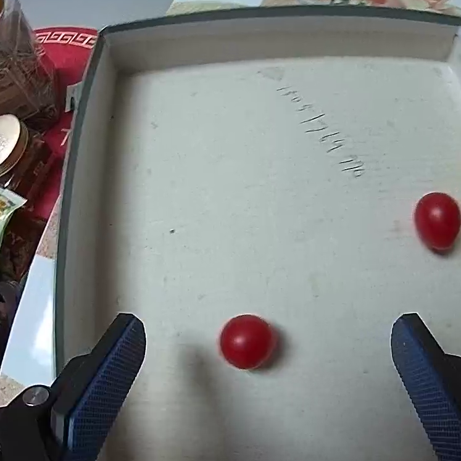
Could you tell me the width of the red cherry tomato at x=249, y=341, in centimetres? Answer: 2.0 centimetres
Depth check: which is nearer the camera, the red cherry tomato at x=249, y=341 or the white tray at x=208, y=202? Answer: the red cherry tomato
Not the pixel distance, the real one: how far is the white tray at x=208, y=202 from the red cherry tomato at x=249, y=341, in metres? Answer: 0.066 metres
